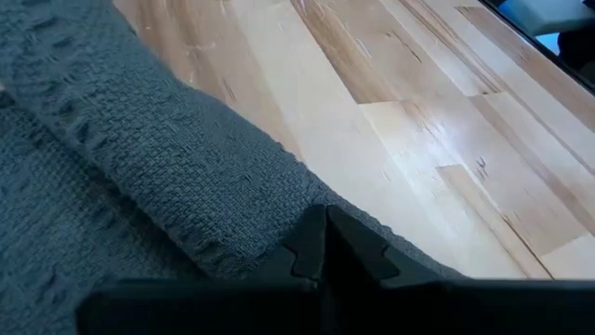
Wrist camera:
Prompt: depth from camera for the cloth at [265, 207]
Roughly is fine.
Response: 10 centimetres

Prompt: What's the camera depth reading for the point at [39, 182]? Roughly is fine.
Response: 10 centimetres

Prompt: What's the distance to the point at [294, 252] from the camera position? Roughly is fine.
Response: 7 centimetres

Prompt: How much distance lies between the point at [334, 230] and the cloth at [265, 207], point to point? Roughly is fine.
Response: 3 centimetres

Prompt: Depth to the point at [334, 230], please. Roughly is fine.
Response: 9 centimetres

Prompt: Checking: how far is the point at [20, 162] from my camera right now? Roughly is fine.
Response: 11 centimetres

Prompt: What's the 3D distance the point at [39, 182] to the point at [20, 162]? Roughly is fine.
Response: 1 centimetre

